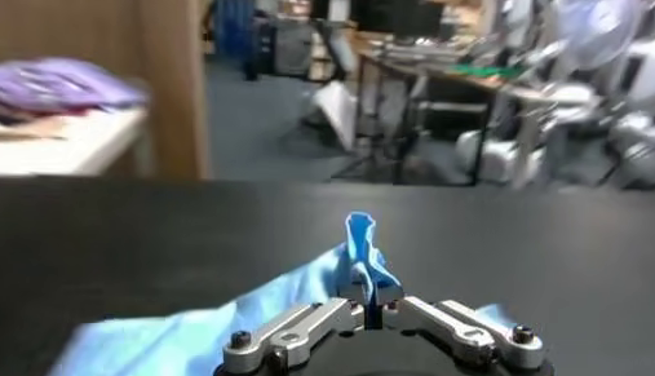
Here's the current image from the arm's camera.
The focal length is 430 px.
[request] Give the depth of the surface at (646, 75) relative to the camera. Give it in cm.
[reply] About 162.9 centimeters from the camera.
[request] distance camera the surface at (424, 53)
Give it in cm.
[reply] Roughly 301.8 centimeters from the viewpoint.
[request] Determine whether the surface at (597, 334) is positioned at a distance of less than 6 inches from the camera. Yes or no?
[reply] No.
